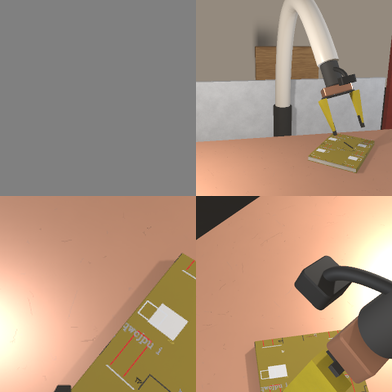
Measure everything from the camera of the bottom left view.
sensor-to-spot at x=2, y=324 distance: 27 centimeters
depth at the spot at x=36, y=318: 26 centimeters
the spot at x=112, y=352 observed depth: 21 centimeters
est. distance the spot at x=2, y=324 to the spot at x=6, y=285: 4 centimeters
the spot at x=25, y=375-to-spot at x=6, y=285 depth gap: 4 centimeters
